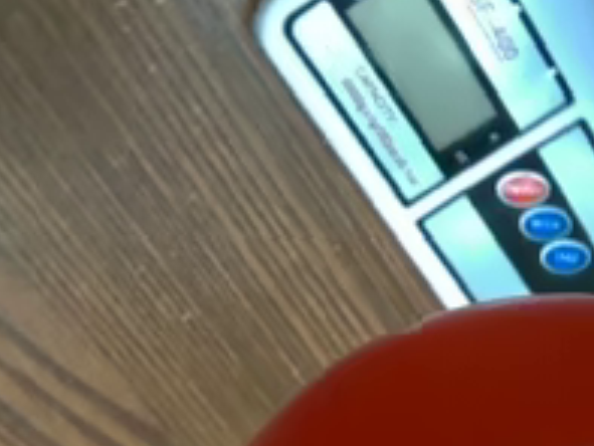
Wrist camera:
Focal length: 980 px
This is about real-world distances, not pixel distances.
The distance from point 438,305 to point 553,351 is 24.7 cm.
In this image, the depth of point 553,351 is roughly 7.8 cm.
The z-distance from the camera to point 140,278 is 29.3 cm.
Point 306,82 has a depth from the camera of 26.5 cm.
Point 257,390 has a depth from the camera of 32.0 cm.
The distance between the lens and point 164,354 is 30.6 cm.
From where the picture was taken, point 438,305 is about 32.3 cm away.
